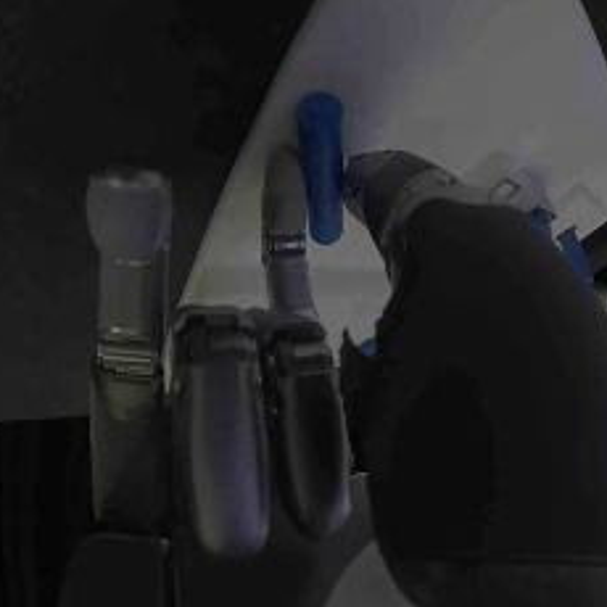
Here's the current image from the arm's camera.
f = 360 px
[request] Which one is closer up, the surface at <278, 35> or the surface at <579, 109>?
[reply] surface at <278, 35>
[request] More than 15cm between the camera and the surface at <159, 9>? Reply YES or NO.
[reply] NO
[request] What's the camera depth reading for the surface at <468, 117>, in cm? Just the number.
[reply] 12.3
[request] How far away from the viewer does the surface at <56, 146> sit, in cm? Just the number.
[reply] 9.9
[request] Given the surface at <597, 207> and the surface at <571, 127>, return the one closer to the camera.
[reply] surface at <571, 127>
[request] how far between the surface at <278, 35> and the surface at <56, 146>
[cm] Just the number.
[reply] 7.8
